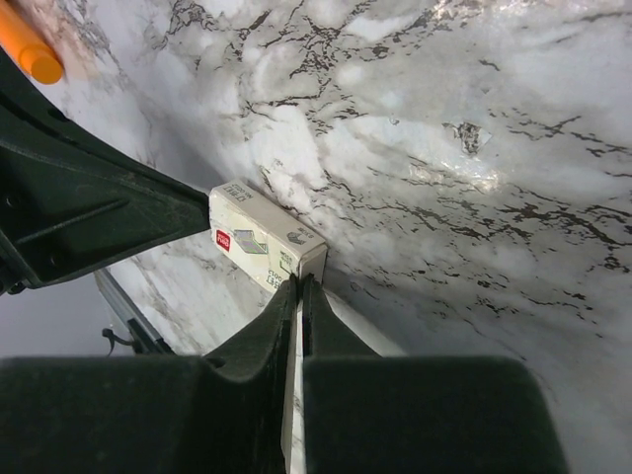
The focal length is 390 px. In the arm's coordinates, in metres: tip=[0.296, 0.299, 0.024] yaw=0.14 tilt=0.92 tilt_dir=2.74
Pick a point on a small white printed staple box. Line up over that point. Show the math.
Small white printed staple box: at (269, 244)
Spot straight below the gripper: (323, 280)
Offset right in the picture ≈ -0.014 m
Offset up in the picture ≈ 0.016 m
Picture right, in the arm's axes = (cos(yaw), sin(yaw)) = (cos(0.14), sin(0.14)) = (0.990, 0.140)
Picture up, in the arm's axes = (-sin(yaw), cos(yaw)) = (-0.140, 0.990)
Move = offset right × picture right + offset up × picture up = -0.014 × (0.990, 0.140) + 0.016 × (-0.140, 0.990) = (-0.016, 0.014) m
New position = tip + move = (0.296, 0.299) + (-0.016, 0.014) = (0.280, 0.313) m
Distance to move = √((-0.016)² + 0.014²) = 0.021 m
Lined up before the move (within 0.02 m)? 0.021 ≥ 0.02, so no
